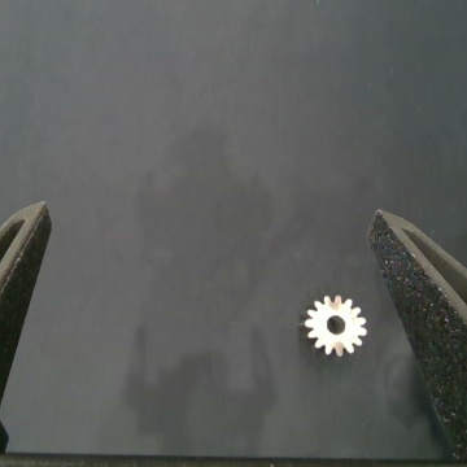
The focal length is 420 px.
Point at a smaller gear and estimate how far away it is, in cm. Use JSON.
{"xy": [335, 323], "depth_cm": 39.0}
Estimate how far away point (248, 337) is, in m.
0.391
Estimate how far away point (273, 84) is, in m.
0.460
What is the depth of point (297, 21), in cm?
48.0
